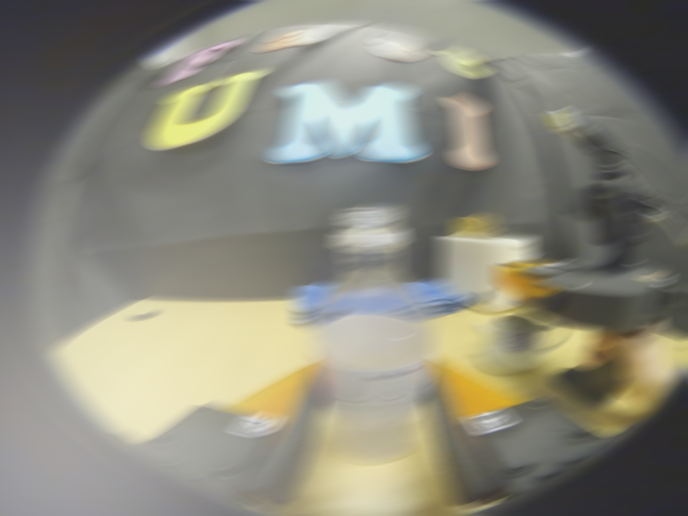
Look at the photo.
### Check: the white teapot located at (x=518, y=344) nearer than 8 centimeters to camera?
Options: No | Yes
No

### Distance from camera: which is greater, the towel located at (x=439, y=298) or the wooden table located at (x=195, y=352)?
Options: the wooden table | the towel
the towel

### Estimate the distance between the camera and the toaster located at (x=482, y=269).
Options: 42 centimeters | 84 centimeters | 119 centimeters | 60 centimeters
42 centimeters

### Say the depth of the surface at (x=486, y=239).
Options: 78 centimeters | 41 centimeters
41 centimeters

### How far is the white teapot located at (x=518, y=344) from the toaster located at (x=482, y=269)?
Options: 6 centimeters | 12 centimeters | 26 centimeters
26 centimeters

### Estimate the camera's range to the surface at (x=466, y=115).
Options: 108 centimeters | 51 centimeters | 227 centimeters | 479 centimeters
51 centimeters

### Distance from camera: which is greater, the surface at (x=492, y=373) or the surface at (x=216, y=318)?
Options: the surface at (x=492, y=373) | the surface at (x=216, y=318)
the surface at (x=216, y=318)

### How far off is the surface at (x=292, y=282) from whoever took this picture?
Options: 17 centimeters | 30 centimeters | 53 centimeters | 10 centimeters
53 centimeters

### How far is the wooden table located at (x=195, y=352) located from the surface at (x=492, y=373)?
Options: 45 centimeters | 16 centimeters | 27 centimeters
45 centimeters

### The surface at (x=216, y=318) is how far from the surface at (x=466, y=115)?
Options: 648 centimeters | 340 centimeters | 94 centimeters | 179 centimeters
94 centimeters

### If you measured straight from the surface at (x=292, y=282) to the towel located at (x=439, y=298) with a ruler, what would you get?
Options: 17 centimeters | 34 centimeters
34 centimeters

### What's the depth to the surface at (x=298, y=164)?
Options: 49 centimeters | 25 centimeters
49 centimeters

